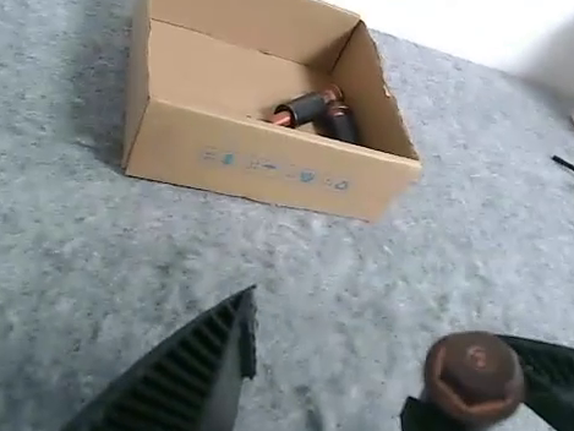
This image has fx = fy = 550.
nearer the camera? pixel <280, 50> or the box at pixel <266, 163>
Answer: the box at pixel <266, 163>
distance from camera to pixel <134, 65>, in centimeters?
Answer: about 30.6 cm
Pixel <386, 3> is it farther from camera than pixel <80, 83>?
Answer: yes
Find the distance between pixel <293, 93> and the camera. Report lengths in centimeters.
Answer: about 38.7 cm
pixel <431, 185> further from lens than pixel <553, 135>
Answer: no
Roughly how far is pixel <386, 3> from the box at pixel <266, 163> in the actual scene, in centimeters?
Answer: about 29.1 cm
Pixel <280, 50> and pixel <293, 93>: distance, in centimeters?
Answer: about 3.9 cm
